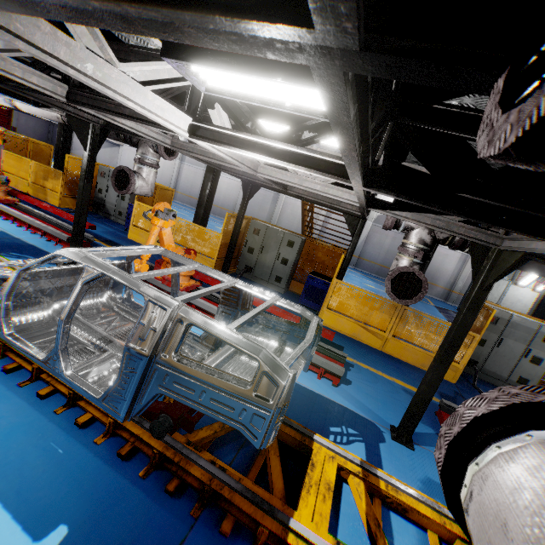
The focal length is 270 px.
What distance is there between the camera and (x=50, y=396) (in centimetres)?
332

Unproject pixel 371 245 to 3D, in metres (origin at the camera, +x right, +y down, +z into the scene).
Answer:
(8.38, -2.27, 23.02)

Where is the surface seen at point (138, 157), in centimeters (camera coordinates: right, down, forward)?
(-289, -249, 587)

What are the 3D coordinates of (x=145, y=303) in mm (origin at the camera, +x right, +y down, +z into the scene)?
(-1226, 299, 2625)

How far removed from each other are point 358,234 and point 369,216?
15.8 metres

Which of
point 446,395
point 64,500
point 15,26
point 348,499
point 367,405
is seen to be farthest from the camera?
point 446,395

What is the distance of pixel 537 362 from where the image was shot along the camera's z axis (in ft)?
25.6

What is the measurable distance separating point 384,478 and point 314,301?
595 centimetres

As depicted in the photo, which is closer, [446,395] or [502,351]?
[446,395]

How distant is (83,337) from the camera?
3918mm

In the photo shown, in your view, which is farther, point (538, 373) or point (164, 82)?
point (538, 373)

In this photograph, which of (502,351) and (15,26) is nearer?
(15,26)

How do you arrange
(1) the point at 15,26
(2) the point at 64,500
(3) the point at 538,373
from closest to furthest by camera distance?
(1) the point at 15,26 → (2) the point at 64,500 → (3) the point at 538,373

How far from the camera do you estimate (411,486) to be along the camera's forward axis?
375cm

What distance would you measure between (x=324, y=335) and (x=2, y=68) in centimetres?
652

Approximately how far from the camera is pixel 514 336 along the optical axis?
313 inches

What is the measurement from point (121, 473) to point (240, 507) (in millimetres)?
1259

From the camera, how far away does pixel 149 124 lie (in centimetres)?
322

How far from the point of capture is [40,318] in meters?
3.94

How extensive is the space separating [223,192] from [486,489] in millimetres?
28181

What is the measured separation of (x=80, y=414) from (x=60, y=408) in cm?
24

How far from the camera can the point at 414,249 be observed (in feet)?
14.3

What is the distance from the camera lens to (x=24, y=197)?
931cm
